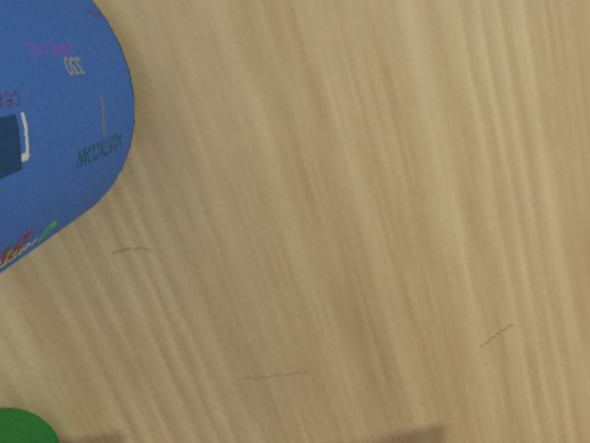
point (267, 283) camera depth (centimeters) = 15.1
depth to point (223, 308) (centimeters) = 15.4
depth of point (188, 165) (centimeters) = 14.0
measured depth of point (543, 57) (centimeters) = 12.8
